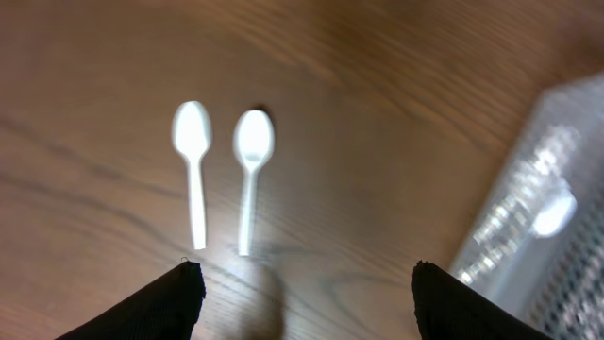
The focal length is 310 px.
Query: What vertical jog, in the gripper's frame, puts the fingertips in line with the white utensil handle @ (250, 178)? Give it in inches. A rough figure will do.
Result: 4 inches down
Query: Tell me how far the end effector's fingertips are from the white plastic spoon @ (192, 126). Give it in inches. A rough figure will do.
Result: Roughly 11 inches
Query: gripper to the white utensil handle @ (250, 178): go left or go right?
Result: Left
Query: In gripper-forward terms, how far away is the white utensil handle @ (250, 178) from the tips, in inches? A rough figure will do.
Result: Roughly 9 inches
